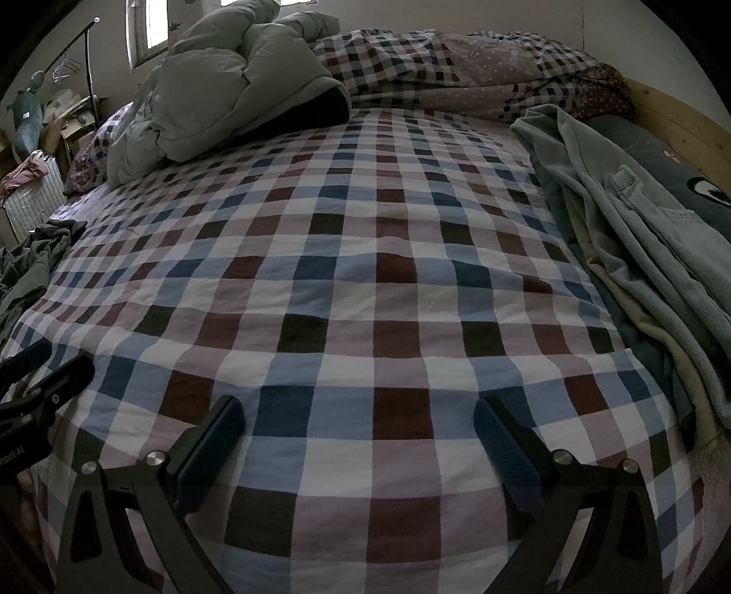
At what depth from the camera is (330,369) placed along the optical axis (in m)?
0.126

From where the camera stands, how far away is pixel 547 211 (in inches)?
9.57

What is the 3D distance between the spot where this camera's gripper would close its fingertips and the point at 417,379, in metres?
0.027

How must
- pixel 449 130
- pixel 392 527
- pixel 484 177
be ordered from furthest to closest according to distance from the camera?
pixel 449 130, pixel 484 177, pixel 392 527

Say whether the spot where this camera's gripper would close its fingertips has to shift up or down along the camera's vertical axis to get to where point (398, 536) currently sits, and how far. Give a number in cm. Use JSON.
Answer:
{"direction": "down", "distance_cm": 3.8}

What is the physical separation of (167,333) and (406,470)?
0.144 meters

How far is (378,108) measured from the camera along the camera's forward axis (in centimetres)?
50.1

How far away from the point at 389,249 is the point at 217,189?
0.220 meters

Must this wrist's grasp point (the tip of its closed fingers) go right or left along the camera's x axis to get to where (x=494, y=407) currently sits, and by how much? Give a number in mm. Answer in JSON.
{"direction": "right", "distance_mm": 50}

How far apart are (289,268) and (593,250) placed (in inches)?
9.70

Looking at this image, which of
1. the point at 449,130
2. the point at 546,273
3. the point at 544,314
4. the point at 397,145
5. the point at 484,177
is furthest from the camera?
the point at 449,130

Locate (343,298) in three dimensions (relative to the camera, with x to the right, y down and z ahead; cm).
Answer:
(-0.9, -1.1, 15.7)

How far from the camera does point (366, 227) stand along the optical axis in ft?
0.652

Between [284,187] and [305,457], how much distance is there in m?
0.234

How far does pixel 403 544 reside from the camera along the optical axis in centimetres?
7.2

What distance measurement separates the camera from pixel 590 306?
158mm

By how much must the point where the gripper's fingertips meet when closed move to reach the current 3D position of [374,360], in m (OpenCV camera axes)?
(0.006, -0.016, 0.002)

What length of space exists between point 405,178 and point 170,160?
1.468 feet

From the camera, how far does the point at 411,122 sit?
421mm

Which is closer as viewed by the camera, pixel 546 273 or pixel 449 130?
pixel 546 273

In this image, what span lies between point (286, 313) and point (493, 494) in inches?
5.19

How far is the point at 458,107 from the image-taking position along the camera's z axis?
1.674ft

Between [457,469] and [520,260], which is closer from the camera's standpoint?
[457,469]

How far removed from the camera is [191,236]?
0.202 meters

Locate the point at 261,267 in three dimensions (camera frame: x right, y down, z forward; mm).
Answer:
(-63, -32, 171)

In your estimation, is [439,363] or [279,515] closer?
[279,515]

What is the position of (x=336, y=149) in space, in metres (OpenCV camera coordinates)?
(-0.029, -0.213, 0.310)
